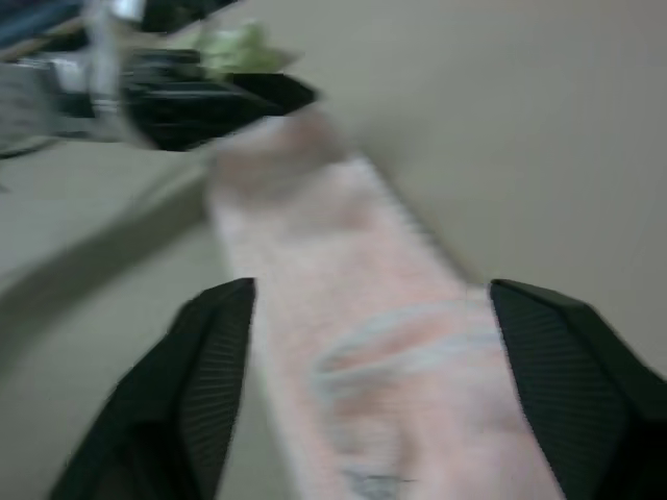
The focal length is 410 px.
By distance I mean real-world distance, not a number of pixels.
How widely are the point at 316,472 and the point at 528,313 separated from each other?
0.123 meters

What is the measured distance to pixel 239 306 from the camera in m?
0.091

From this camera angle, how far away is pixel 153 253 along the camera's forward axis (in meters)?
0.295

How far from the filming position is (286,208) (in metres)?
0.280

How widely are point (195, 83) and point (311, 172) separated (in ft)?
0.313

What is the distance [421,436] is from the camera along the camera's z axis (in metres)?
0.164

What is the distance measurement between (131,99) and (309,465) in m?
0.225

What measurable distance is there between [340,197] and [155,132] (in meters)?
0.124

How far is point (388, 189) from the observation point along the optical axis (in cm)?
27.4

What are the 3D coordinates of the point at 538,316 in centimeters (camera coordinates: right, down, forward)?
(4.2, 1.3, 8.1)

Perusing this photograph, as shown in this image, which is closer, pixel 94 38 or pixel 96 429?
pixel 96 429

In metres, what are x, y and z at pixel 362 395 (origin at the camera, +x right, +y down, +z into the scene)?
(0.015, 0.064, 0.181)

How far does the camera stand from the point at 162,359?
0.213 feet

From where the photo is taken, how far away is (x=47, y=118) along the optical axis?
0.282 metres

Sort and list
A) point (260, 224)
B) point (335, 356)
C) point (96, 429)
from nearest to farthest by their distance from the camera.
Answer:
1. point (96, 429)
2. point (335, 356)
3. point (260, 224)

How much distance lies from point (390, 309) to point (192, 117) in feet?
0.546

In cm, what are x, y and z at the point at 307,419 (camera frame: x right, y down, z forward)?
(-0.9, 7.5, 18.1)

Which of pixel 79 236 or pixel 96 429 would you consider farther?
pixel 79 236

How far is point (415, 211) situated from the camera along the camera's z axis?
0.256 metres

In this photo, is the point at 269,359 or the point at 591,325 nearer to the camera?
the point at 591,325

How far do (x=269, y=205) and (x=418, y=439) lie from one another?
7.06 inches

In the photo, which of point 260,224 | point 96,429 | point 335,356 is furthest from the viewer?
point 260,224

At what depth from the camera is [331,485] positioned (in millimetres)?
162
